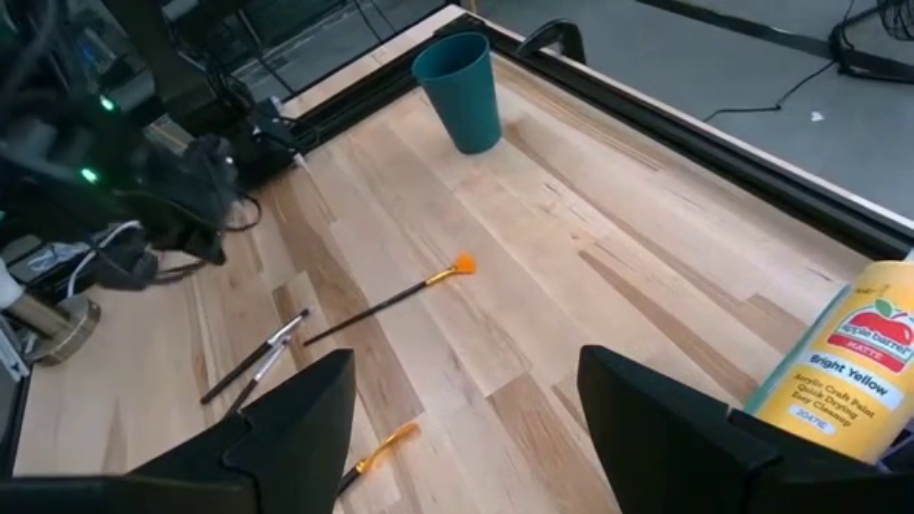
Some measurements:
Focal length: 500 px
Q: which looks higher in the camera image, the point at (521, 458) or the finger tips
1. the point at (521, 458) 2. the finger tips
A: 2
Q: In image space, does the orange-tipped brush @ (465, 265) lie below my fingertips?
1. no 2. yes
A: 1
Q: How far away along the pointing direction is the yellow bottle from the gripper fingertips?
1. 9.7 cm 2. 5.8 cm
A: 1
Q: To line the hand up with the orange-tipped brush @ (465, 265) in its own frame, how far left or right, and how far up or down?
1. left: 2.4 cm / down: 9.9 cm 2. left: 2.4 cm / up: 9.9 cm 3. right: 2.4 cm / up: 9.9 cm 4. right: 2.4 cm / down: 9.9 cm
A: 4
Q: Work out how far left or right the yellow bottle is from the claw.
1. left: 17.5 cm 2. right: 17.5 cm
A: 2
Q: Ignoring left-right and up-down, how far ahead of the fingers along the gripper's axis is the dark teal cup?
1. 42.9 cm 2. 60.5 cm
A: 1
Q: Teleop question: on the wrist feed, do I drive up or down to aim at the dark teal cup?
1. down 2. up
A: 2
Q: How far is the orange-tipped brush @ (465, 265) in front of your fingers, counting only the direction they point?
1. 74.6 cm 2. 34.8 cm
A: 2
